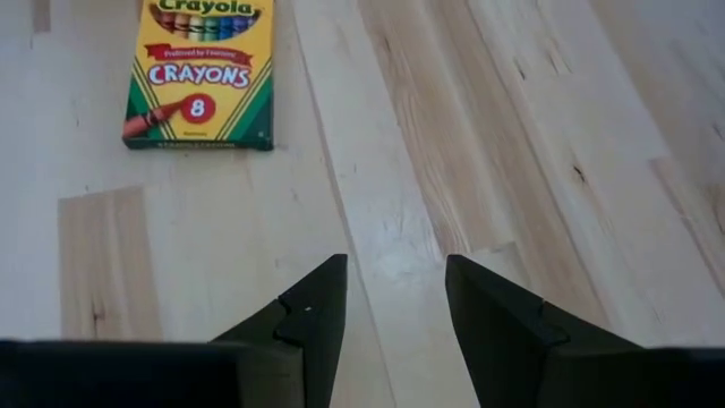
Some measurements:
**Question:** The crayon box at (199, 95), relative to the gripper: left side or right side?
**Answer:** left

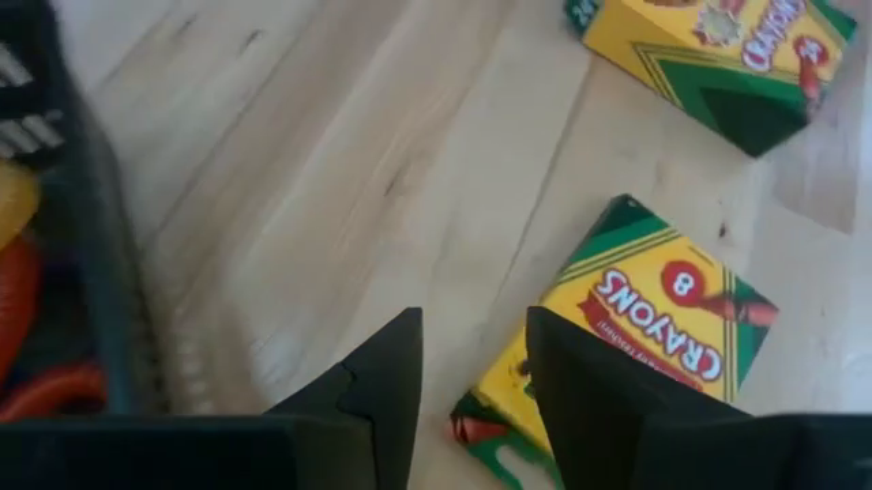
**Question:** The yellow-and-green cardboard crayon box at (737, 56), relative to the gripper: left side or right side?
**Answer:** right

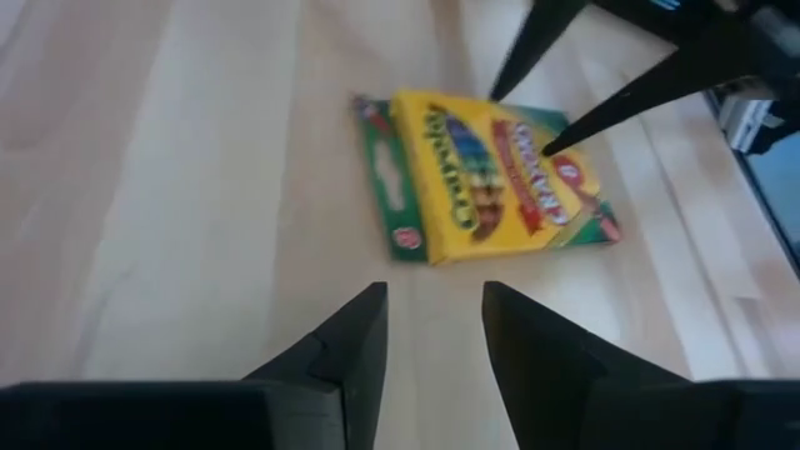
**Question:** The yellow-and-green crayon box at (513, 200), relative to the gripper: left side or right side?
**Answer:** right

